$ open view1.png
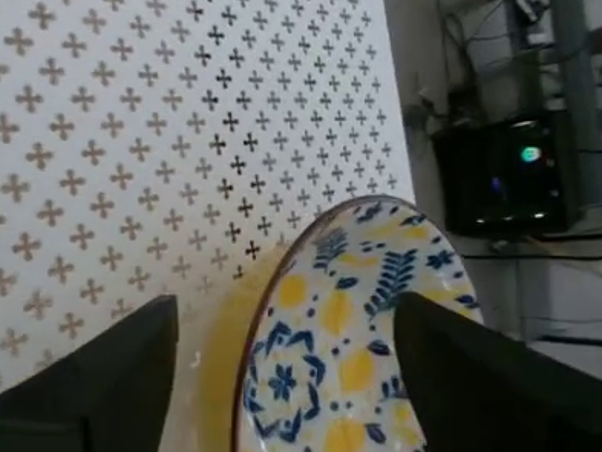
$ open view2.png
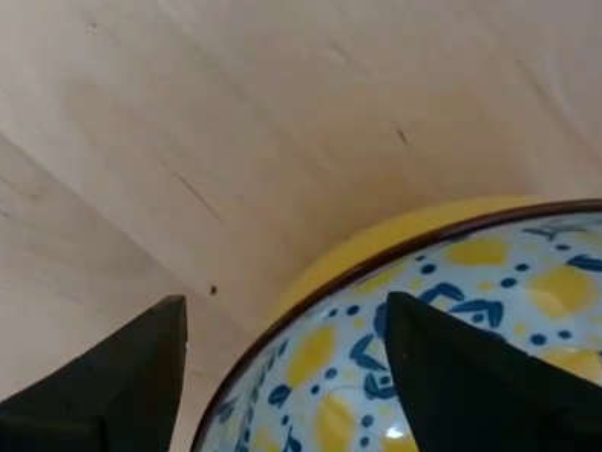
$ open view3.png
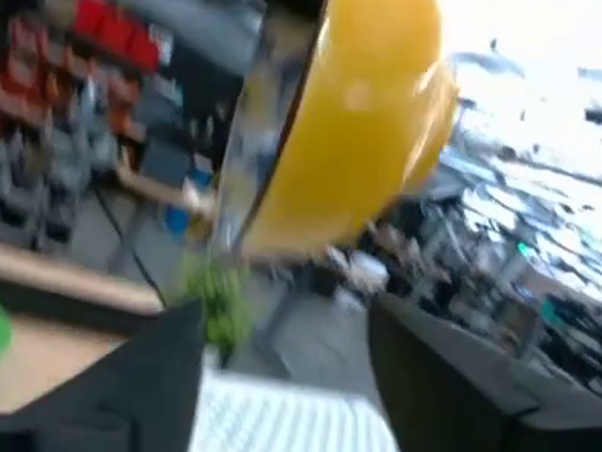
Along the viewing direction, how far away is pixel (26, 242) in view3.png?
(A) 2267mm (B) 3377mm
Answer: (A)
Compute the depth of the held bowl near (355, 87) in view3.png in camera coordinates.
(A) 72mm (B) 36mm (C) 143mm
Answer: (C)
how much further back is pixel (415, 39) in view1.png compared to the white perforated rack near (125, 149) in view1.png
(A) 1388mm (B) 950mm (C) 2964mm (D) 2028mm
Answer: (D)
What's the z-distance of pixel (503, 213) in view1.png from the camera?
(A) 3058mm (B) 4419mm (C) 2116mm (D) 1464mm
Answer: (C)
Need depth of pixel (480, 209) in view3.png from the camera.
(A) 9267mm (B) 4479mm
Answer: (B)
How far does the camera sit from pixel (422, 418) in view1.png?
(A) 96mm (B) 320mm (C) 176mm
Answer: (A)
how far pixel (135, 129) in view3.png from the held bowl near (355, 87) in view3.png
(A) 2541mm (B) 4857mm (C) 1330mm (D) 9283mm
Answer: (A)
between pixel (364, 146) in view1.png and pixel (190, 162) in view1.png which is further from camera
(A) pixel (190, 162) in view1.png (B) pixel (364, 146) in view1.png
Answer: (B)
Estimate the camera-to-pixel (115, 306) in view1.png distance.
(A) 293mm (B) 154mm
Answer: (B)
